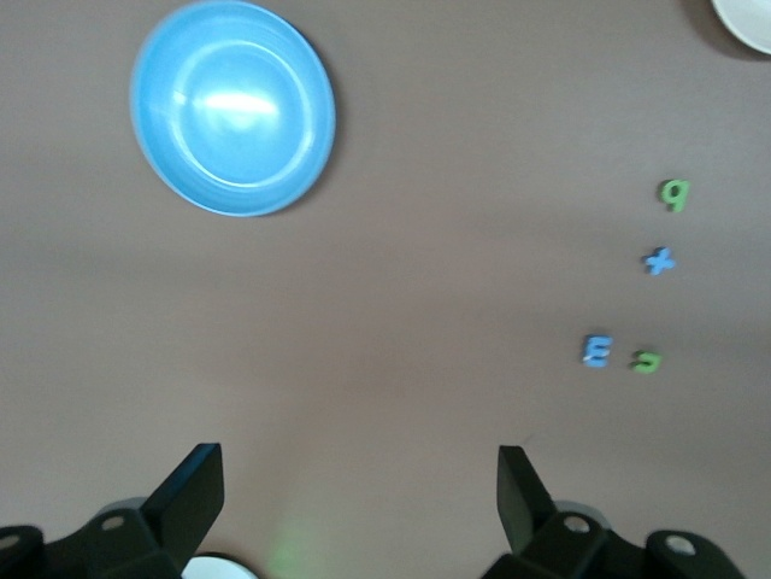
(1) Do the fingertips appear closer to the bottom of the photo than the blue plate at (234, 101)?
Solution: Yes.
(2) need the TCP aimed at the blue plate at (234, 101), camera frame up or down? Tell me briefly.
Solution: Nudge it up.
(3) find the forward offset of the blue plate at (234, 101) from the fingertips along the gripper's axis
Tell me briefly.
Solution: 0.328 m in the pointing direction.
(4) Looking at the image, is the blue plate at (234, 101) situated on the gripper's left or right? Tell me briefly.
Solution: I'd say left.
